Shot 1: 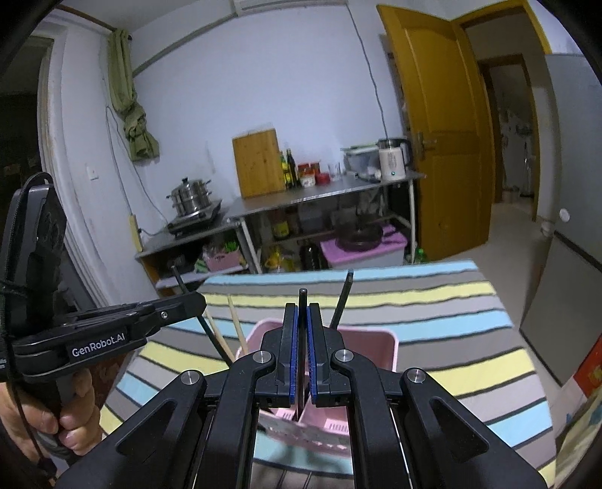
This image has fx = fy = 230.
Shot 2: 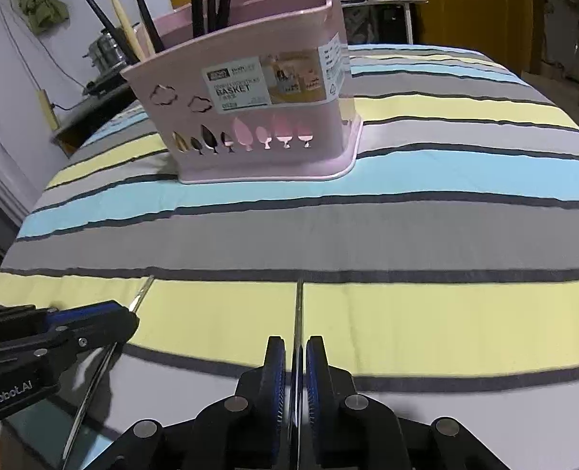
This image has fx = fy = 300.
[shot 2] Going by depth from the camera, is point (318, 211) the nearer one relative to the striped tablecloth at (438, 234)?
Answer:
nope
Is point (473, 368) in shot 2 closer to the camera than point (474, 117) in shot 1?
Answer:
yep
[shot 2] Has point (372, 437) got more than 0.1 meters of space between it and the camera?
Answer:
nope
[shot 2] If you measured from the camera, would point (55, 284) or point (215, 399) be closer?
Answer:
point (215, 399)
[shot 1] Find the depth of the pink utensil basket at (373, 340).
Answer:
0.20 meters
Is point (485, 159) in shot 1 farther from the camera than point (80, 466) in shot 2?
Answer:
yep
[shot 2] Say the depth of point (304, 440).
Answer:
0.10 meters
